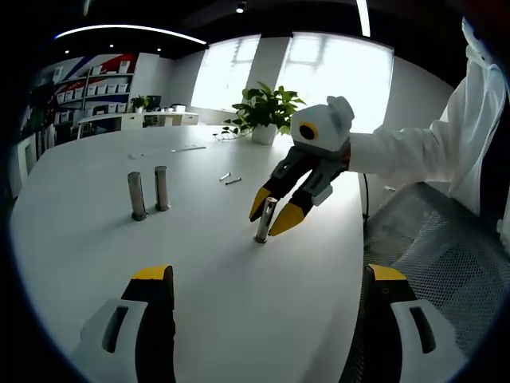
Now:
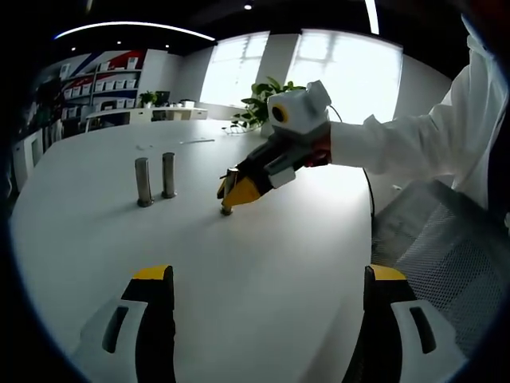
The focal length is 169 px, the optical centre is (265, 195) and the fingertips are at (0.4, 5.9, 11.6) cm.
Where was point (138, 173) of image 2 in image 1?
[131, 188]
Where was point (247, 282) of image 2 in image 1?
[245, 290]
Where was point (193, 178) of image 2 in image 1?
[186, 187]
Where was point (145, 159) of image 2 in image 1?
[138, 173]
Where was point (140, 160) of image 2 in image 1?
[133, 175]
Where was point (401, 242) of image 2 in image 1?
[394, 243]
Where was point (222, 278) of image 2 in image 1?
[220, 288]
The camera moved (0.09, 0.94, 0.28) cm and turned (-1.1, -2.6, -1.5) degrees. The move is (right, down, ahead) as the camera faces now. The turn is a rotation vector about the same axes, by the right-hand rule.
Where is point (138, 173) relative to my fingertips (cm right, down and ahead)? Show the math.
In image 1: (131, 188)
Lens distortion: too large to triangulate
Estimated depth ≈ 17.1 cm
Right of the camera ≈ -16.3 cm
Down from the camera ≈ -2.8 cm
From the fingertips = (right, down, depth) - fingertips = (-16.3, -2.8, 17.1) - (0.4, 5.9, 11.6) = (-16.7, -8.7, 5.5) cm
Would the fingertips close on that exact spot? no
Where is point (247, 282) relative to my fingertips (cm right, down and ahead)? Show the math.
In image 1: (245, 290)
Lens distortion: too large to triangulate
Estimated depth ≈ 14.5 cm
Right of the camera ≈ -1.7 cm
Down from the camera ≈ 8.2 cm
From the fingertips = (right, down, depth) - fingertips = (-1.7, 8.2, 14.5) - (0.4, 5.9, 11.6) = (-2.1, 2.3, 2.9) cm
Would the fingertips close on that exact spot? no
